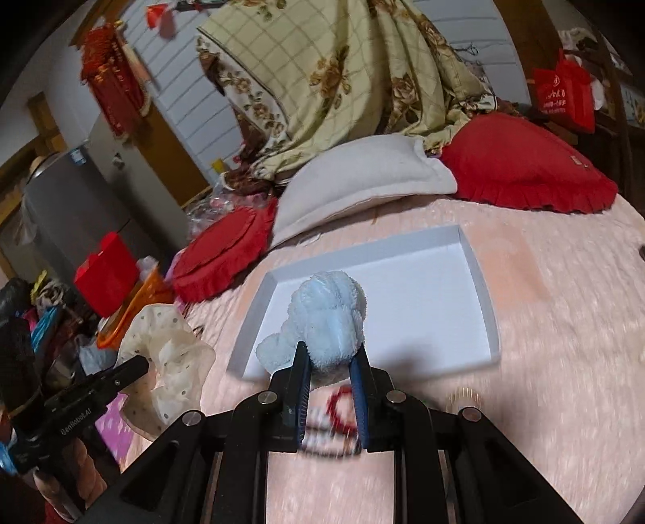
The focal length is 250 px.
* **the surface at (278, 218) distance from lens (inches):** 20
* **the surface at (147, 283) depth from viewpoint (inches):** 23
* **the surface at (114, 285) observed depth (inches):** 20
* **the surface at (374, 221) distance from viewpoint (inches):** 18
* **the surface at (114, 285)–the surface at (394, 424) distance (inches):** 30
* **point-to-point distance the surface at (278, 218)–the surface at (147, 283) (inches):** 18
